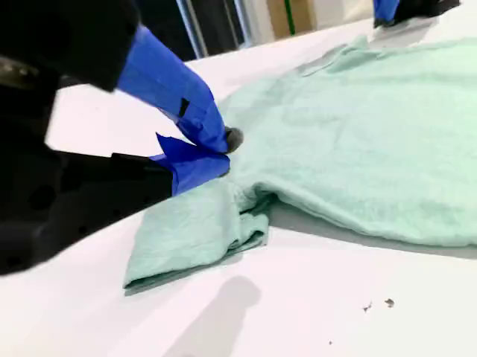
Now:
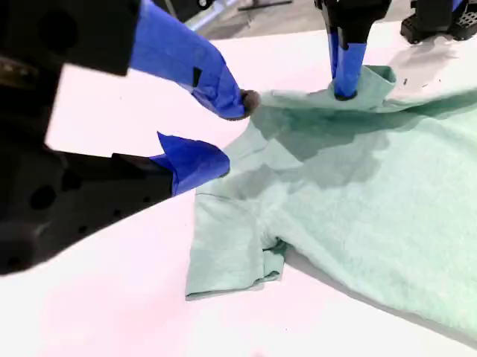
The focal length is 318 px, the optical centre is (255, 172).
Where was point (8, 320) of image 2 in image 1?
out of view
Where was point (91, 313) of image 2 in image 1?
[20, 294]
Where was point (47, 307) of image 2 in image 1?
out of view
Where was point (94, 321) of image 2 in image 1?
[22, 301]
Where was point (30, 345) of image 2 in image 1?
out of view
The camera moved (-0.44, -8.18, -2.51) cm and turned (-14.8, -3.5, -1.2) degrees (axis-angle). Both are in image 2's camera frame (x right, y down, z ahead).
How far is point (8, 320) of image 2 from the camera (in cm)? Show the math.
In image 1: out of view, so can't triangulate
Depth ≈ 23.4 cm
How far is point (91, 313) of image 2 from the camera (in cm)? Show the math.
In image 1: (20, 294)
Lens distortion: too large to triangulate
Depth ≈ 21.6 cm
